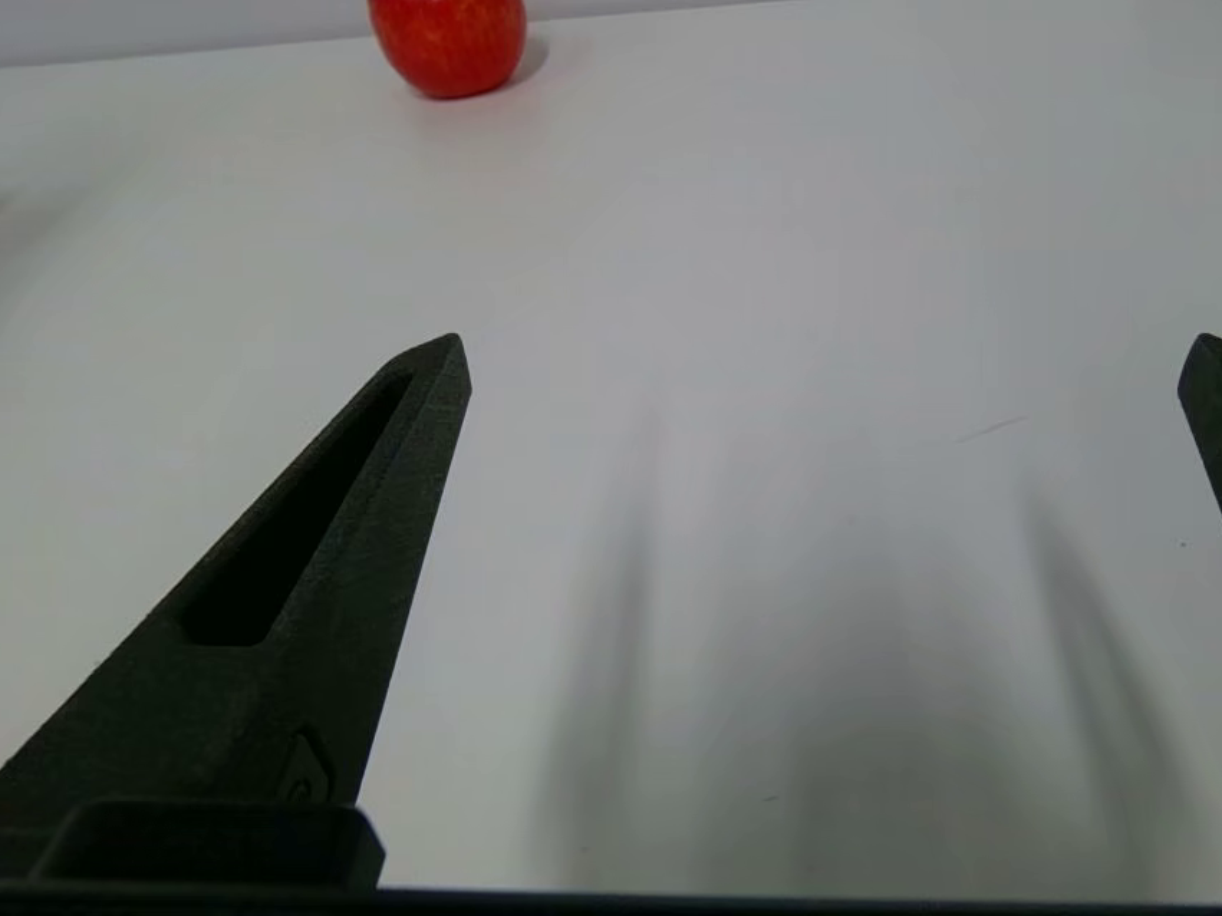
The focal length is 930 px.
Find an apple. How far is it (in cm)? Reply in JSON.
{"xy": [450, 20], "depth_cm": 45.1}
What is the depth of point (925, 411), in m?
0.26
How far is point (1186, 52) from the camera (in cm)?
48.0
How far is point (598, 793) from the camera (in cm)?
17.7
